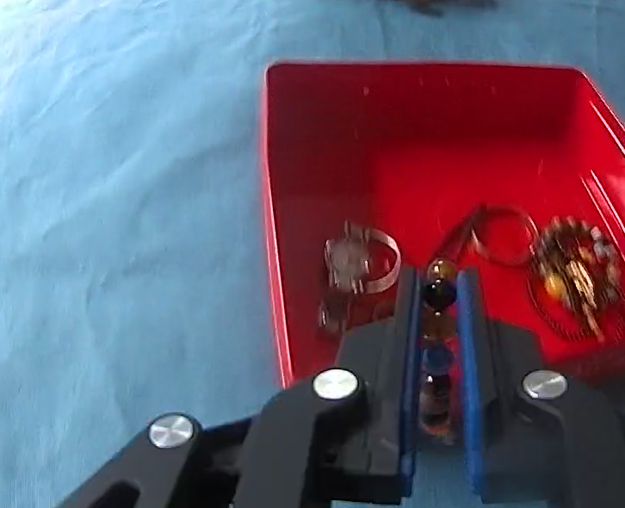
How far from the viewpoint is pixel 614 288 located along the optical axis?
0.314 meters

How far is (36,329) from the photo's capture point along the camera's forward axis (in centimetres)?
29.0

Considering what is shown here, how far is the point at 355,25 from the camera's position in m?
0.485

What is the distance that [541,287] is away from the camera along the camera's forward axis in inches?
12.81

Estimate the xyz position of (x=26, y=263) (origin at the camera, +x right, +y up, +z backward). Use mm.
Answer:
(-191, -14, -315)

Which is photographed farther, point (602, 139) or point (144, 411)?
point (602, 139)

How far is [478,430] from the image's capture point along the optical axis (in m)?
0.077

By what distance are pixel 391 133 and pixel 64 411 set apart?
0.306m

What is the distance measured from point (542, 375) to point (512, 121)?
0.369 metres

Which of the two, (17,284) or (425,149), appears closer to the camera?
(17,284)

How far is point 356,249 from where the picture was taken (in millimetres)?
327

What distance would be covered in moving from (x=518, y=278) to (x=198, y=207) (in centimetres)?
21.7

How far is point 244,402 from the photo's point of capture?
0.278 m

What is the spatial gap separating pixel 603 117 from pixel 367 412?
14.11 inches

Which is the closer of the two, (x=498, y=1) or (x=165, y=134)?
(x=165, y=134)

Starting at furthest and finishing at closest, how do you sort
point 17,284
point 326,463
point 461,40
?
1. point 461,40
2. point 17,284
3. point 326,463

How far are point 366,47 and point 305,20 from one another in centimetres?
7.3

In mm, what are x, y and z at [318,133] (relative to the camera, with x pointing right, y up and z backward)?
(4, 90, -393)

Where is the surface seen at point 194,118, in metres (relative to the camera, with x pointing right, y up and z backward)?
(-0.094, 0.101, -0.397)

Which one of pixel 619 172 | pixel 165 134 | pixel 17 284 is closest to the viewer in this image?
pixel 17 284

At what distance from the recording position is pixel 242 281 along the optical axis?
321 mm

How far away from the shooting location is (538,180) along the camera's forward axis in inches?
15.02
